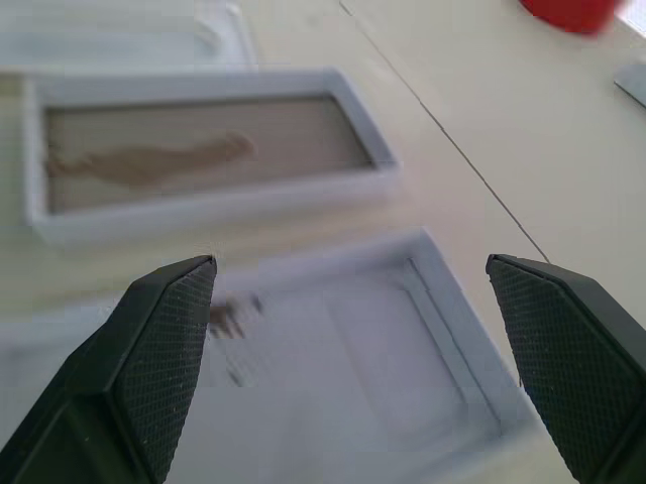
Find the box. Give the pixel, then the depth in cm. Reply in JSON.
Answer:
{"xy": [202, 161], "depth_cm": 22.4}

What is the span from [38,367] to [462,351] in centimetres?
17.9

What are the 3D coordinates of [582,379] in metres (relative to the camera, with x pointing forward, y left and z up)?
(0.067, -0.045, -0.023)

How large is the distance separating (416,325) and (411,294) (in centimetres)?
1.7

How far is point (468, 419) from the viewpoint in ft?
0.56

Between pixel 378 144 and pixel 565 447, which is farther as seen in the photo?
pixel 378 144

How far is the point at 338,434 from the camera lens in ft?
0.52

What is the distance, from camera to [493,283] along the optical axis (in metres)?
0.10

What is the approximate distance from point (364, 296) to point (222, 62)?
0.20 meters

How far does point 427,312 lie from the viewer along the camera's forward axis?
20.2 centimetres

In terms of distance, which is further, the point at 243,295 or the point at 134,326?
the point at 243,295

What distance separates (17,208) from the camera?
7.14 inches

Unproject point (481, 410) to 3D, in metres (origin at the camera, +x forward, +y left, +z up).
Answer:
(0.175, -0.073, -0.075)

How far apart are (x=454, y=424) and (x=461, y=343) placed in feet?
0.13

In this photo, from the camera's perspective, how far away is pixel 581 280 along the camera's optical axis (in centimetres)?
7.4

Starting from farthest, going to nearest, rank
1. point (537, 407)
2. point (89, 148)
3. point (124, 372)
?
point (89, 148), point (537, 407), point (124, 372)

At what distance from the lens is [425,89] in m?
0.33

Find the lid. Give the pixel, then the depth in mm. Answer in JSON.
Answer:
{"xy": [333, 372], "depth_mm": 174}

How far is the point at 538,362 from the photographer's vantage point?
0.262 ft
